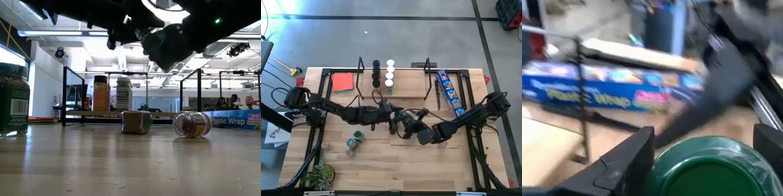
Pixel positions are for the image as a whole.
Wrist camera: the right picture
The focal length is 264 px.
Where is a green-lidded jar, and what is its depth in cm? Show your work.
Location: (713, 191)
Edge pixels: (645, 185), (781, 185)
Span in the image = 781 - 645 = 136 px
Real span ≈ 3.9 cm
Distance = focal length · real span / span in the image = 264 · 3.9 / 136 = 7.6 cm
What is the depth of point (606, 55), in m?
0.641
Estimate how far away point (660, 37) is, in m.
2.369
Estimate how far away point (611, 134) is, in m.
0.420
